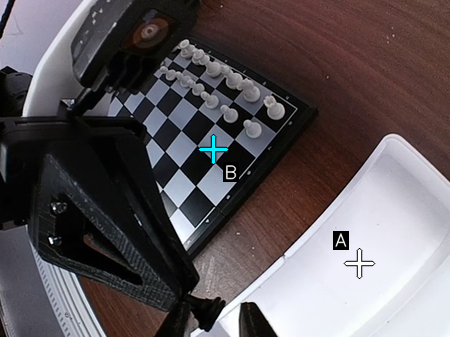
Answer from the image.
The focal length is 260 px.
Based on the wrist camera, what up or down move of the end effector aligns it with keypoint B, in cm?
up by 0.5 cm
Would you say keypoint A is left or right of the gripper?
right
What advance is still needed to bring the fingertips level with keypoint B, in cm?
around 20.0 cm
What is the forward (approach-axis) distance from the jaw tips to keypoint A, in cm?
around 8.5 cm
